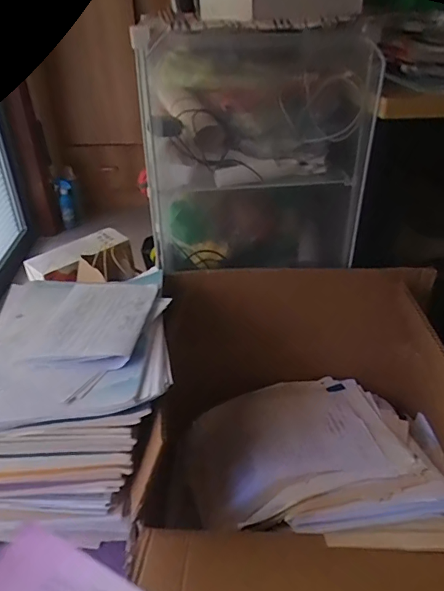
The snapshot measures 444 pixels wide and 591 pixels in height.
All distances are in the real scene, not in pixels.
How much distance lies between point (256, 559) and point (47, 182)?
1.76 meters

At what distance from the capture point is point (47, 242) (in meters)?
2.01

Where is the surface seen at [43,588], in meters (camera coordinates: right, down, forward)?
(-0.138, 0.228, 0.355)

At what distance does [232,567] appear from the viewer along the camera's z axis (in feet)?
1.52

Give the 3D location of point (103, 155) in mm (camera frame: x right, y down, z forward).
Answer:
(-531, -625, 2037)

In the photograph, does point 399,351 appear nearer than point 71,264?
Yes

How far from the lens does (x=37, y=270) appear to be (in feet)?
3.78

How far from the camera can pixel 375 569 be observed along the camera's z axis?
48.0 cm

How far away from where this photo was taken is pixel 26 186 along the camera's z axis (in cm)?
186.5

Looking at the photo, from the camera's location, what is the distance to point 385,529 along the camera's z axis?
0.53 m

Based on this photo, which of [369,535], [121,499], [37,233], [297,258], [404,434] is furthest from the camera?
[37,233]

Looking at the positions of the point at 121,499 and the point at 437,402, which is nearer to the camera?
the point at 121,499

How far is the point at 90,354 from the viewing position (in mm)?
530

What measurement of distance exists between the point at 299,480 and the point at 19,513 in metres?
0.37

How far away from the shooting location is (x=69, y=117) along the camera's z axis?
196.5cm

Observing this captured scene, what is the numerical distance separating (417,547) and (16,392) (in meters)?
0.47

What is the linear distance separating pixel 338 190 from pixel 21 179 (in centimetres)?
154.7

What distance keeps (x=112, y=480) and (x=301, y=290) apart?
389 millimetres

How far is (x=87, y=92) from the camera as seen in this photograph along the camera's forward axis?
6.263 ft

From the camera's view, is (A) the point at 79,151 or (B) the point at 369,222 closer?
(B) the point at 369,222

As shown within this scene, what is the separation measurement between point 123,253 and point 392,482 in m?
0.80

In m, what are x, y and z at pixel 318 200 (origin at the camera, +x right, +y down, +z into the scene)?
(0.152, -0.149, 0.715)

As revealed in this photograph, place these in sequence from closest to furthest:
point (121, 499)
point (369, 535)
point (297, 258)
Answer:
1. point (369, 535)
2. point (121, 499)
3. point (297, 258)
